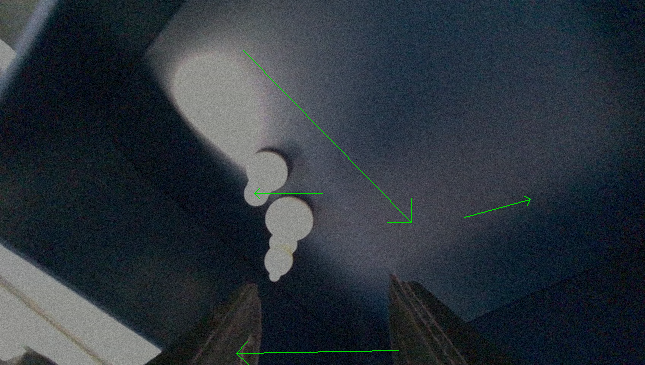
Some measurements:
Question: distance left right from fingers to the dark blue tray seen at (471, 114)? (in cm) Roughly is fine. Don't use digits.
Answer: right five centimetres

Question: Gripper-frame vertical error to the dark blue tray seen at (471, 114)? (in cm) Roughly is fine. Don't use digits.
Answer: up four centimetres

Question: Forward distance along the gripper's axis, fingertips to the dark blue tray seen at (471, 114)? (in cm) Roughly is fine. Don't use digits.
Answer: five centimetres

